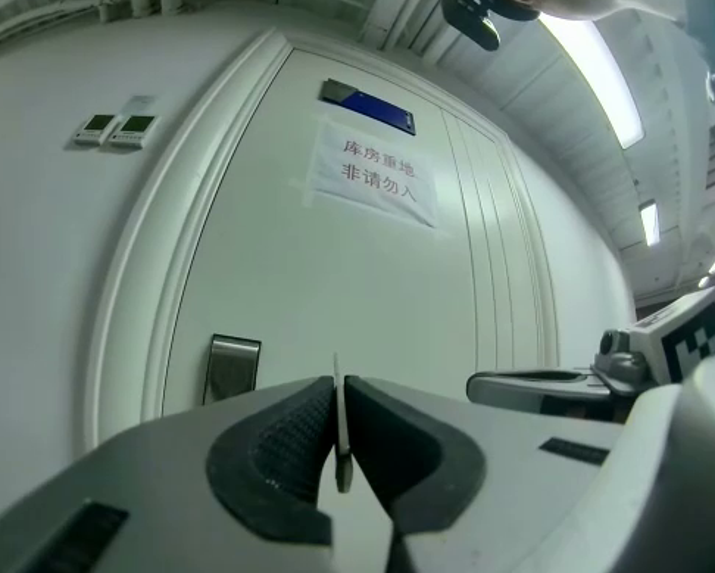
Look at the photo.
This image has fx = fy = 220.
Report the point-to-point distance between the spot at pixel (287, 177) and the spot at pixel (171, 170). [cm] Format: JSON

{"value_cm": 20.7}

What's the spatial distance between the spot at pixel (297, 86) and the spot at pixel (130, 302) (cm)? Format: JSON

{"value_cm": 61.8}

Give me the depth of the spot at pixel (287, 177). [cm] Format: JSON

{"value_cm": 37.3}

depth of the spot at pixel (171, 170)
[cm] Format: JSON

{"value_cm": 26.3}

